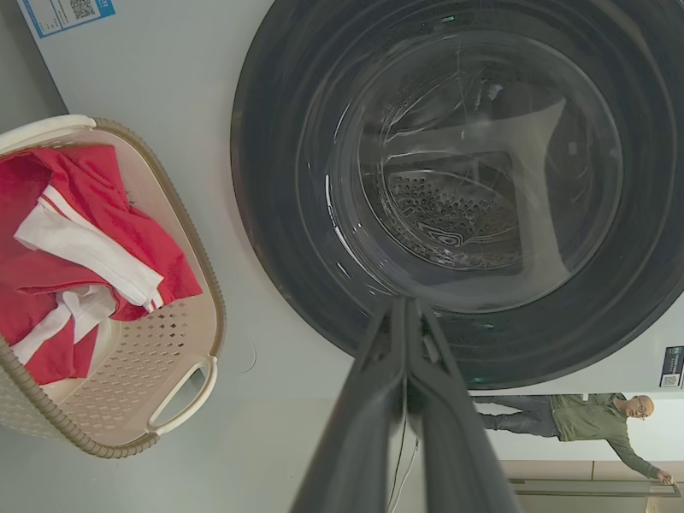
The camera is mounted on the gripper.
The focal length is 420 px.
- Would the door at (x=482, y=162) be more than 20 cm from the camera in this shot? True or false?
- True.
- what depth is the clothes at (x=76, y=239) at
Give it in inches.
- Approximately 13.0 in.
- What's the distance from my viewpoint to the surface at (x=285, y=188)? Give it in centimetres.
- 38.6 cm from the camera.
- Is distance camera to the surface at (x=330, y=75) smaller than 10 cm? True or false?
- False.
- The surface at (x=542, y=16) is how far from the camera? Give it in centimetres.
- It's about 27.1 cm away.
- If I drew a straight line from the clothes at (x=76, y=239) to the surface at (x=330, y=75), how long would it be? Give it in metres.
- 0.220 m
